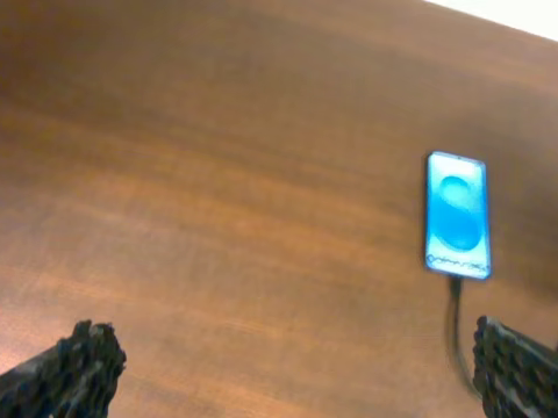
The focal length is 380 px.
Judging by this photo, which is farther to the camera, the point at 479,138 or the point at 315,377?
the point at 479,138

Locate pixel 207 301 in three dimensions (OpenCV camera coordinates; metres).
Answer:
(-0.069, 0.090, 0.373)

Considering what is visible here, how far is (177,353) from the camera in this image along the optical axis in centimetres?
35.1

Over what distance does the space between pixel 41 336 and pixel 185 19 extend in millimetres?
431

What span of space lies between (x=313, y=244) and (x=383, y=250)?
0.258 feet

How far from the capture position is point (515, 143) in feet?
1.65

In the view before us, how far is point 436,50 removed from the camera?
565mm

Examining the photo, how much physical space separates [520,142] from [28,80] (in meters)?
0.64

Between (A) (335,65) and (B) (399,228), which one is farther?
(A) (335,65)

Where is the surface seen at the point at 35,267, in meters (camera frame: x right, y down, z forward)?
(-0.232, 0.056, 0.371)

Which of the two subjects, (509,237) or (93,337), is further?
(509,237)

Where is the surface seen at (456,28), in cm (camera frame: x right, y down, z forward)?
(28.8, -29.3, 59.3)

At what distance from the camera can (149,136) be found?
0.45 m

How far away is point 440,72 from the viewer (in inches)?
21.46

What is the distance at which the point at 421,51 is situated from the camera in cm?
56.0

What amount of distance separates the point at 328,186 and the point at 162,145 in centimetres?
19.8

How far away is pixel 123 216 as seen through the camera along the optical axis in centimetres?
40.1

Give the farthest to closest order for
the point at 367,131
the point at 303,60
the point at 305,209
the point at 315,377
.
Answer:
the point at 303,60 → the point at 367,131 → the point at 305,209 → the point at 315,377

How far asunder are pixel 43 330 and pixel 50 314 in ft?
0.05

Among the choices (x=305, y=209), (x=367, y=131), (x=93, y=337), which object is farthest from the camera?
(x=367, y=131)

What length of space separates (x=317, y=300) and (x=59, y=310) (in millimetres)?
243

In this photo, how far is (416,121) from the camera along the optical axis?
0.50m

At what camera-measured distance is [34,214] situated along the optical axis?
39.3 cm
